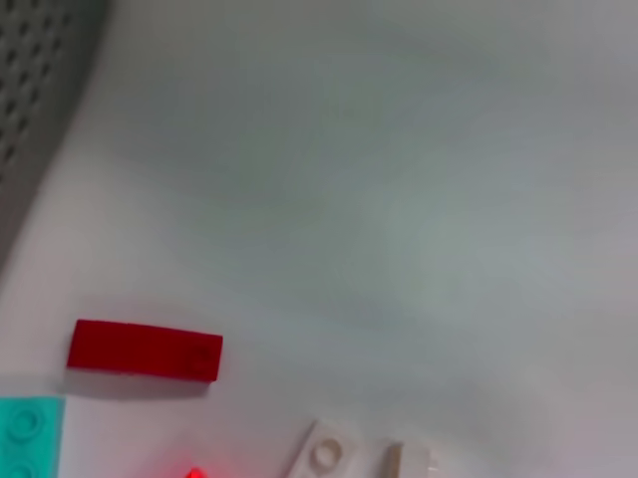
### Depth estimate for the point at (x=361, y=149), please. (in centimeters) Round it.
It's 24 cm away.

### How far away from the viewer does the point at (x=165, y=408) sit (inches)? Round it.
Estimated at 8 in.

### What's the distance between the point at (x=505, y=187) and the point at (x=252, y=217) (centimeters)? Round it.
Close to 10 cm.

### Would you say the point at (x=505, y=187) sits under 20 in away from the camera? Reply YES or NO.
YES

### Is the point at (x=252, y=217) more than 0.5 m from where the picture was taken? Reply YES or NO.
NO

